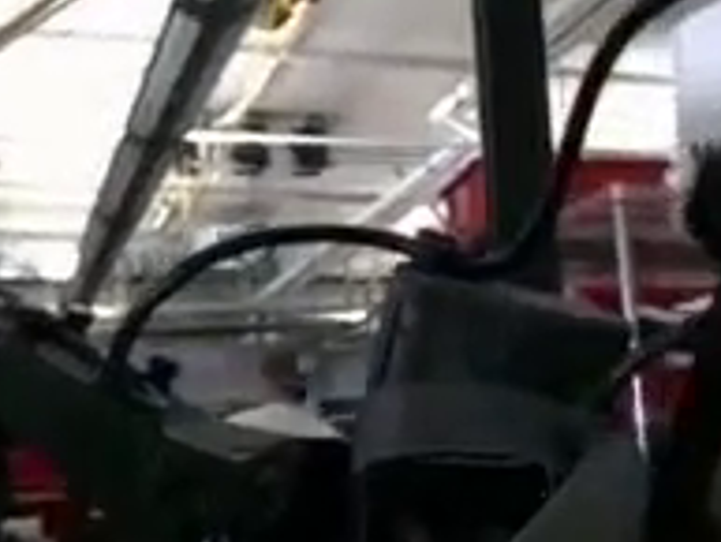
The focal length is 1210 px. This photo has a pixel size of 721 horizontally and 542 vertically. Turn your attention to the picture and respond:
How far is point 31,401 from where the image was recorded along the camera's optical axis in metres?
0.491

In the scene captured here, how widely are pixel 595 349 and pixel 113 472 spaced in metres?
0.200

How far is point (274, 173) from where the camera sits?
5098 millimetres

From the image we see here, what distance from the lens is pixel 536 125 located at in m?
0.714

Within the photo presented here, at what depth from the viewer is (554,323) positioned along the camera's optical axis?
0.341 m

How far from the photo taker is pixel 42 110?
450.4 cm

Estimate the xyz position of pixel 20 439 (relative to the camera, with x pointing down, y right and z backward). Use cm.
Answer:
(6.5, -12.8, -49.2)

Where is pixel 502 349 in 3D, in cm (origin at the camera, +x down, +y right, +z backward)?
(2.2, 4.0, -33.6)

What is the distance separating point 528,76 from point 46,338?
333mm

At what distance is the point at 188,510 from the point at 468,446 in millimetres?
136

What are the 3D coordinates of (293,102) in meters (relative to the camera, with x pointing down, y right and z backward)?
(-0.653, -0.243, -4.826)

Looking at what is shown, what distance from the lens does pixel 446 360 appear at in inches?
13.35

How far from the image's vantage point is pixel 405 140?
5.036 meters

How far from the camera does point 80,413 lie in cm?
47.5

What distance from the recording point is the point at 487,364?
0.335 metres
